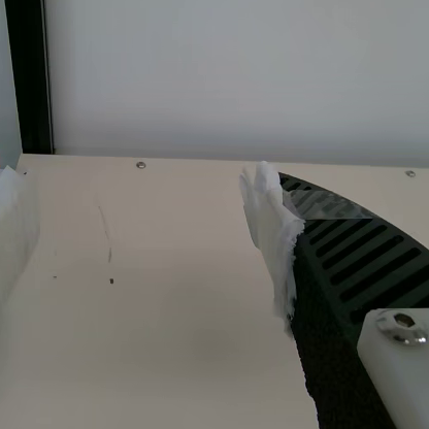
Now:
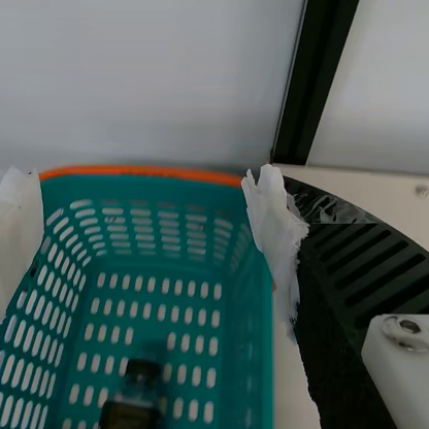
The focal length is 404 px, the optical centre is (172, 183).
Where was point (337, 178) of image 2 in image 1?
[79, 157]
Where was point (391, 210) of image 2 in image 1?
[119, 175]
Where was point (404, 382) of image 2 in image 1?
on the gripper
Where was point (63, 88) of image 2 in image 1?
out of view
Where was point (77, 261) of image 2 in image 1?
out of view
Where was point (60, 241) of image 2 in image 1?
out of view
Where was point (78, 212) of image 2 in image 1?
out of view
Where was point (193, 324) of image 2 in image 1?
out of view
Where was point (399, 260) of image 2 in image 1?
on the gripper
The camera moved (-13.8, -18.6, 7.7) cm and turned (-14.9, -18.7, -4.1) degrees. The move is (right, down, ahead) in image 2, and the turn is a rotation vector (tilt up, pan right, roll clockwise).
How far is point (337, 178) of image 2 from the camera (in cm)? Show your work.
Same point in image 1: (79, 157)
Lens distortion: small
With the camera's turn undone = (79, 157) rotated by (14.9, 18.7, 4.1) degrees = (218, 46)
Parallax in y = 46 - 178 = -132 px
Pixels from centre = 46 - 183 = -137 px
Depth = (focal length × move down - pixels from centre × move ahead) / parallax = (404 × (-18.6) - (-137) × 7.7) / (-132) = (-7514.4 - (-1054.9)) / (-132) = -6459.5 / (-132) = 48.9 cm
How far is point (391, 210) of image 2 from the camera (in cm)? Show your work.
Same point in image 1: (119, 175)
Lens distortion: small
With the camera's turn undone = (119, 175) rotated by (14.9, 18.7, 4.1) degrees = (258, 66)
Parallax in y = 66 - 210 = -144 px
Pixels from centre = 66 - 183 = -117 px
Depth = (focal length × move down - pixels from centre × move ahead) / parallax = (404 × (-18.6) - (-117) × 7.7) / (-144) = (-7514.4 - (-900.9)) / (-144) = -6613.5 / (-144) = 45.9 cm
